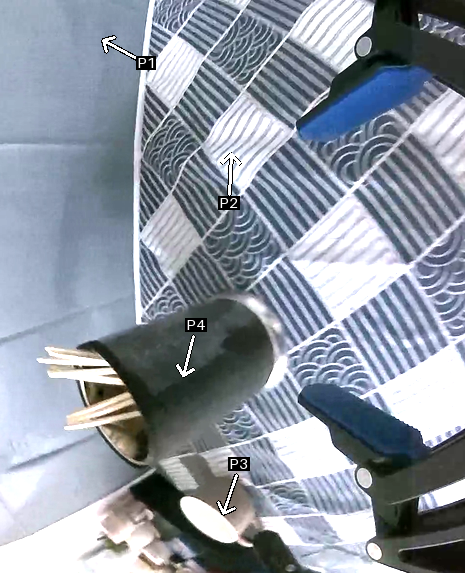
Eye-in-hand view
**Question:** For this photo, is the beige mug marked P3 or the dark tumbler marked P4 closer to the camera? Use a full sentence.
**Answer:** Measured from the camera, the closer of the beige mug marked P3 and the dark tumbler marked P4 is the dark tumbler.

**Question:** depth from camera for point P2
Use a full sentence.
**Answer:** Point P2 lies at roughly 10.8 in from the camera.

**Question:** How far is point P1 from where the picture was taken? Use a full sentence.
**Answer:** The distance between the lens and point P1 is 9.9 in.

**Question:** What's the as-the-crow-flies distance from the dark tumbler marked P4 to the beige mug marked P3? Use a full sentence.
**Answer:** Measured point to point, the dark tumbler marked P4 and the beige mug marked P3 are 10.5 in apart.

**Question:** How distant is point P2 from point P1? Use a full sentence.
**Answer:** The actual distance between point P1 and point P2 is close to 9.2 in.

